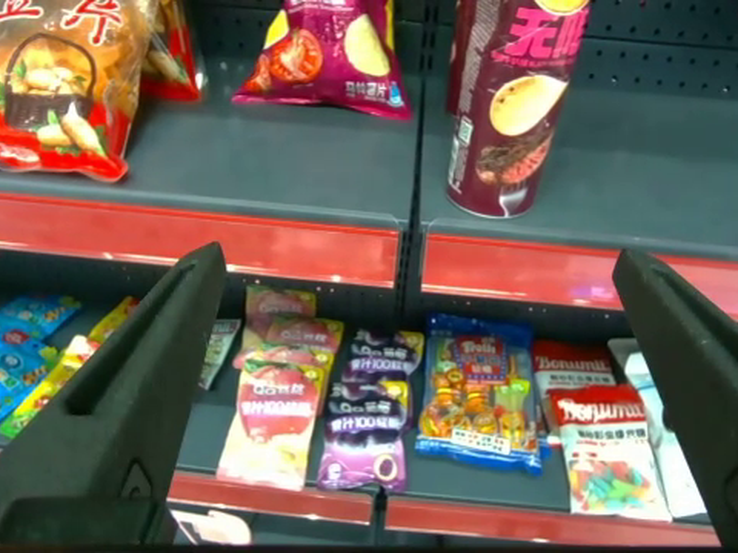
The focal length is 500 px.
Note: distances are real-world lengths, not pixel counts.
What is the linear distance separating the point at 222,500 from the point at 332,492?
137 millimetres

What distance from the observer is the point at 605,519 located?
0.59 m

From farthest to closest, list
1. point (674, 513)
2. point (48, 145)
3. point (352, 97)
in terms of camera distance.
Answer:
point (674, 513) > point (352, 97) > point (48, 145)

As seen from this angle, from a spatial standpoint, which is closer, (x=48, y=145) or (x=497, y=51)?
(x=497, y=51)

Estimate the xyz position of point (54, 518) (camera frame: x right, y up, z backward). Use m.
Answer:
(-0.038, -0.030, -0.062)

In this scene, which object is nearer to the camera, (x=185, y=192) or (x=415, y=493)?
(x=185, y=192)

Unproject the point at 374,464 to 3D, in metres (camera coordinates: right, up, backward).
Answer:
(0.008, -0.233, -0.611)

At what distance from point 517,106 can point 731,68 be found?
0.39 meters

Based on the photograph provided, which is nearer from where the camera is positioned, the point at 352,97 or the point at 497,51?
the point at 497,51

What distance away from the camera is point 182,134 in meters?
0.42

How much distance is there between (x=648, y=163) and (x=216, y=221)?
35.0 cm

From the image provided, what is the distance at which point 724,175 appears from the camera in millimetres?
403

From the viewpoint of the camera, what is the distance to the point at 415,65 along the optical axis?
0.53m

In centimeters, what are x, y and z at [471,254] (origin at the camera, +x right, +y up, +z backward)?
(6.8, 1.4, -32.9)

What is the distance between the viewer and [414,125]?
1.487 feet

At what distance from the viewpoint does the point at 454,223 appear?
332 millimetres

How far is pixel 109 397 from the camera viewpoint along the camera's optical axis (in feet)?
0.26

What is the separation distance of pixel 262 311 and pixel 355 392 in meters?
0.21

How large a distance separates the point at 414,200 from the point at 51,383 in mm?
605

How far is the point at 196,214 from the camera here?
0.34 meters

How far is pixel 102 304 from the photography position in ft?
2.66

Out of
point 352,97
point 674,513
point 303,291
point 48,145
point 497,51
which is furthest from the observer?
point 303,291

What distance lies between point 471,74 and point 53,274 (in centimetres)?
76.7
